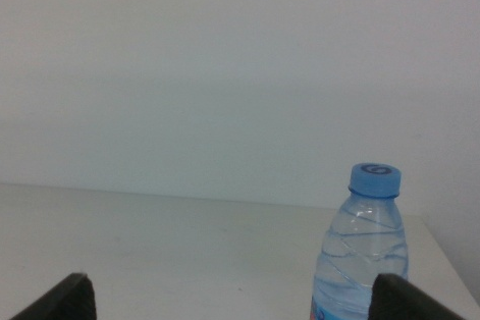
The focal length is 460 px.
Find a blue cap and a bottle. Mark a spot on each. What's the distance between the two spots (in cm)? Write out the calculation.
Blue cap: pixel (375, 181), depth ≈ 30.1 cm
Bottle: pixel (364, 252), depth ≈ 31.1 cm
Difference in the image plane ≈ 4.7 cm
Depth difference = 31.1 - 30.1 = 1.0 cm
Distance = √(difference in the image plane² + depth difference²) = √(4.7² + 1.0²) = 4.8 cm
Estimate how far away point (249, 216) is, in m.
0.622
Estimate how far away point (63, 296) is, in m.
0.099
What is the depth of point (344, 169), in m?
0.632
